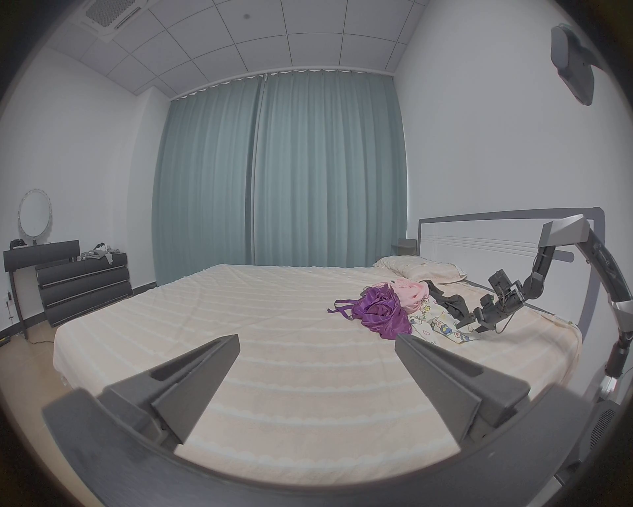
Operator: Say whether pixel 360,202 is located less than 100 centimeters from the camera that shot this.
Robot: no
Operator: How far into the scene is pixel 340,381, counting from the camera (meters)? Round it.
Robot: It's about 0.31 meters away.
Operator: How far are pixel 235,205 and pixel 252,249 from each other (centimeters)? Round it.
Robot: roughly 54 centimeters
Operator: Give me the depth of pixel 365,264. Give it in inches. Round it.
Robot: 74 inches, roughly.
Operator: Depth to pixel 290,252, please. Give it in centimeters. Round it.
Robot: Estimated at 182 centimeters.
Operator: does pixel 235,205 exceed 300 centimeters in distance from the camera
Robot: no
